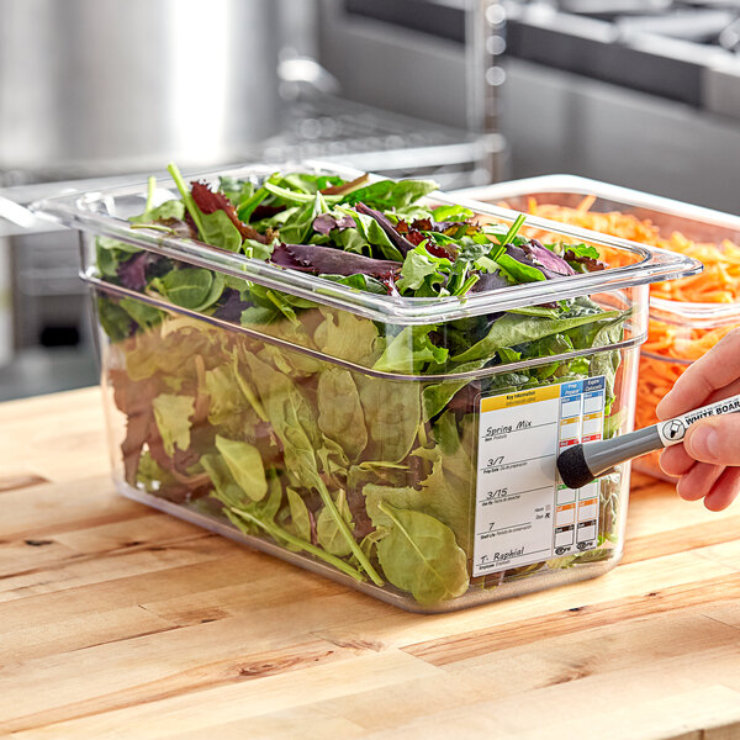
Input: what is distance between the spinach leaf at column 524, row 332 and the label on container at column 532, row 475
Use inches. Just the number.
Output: 3.3
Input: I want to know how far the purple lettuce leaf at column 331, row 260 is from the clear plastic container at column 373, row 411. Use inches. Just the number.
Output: 3.6
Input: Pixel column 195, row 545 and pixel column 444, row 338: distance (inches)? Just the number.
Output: 9.5
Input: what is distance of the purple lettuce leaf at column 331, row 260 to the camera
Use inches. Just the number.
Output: 46.7
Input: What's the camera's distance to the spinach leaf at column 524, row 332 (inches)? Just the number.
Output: 45.1
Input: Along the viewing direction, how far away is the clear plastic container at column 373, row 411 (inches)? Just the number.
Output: 45.3
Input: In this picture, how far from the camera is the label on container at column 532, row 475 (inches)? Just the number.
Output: 46.4
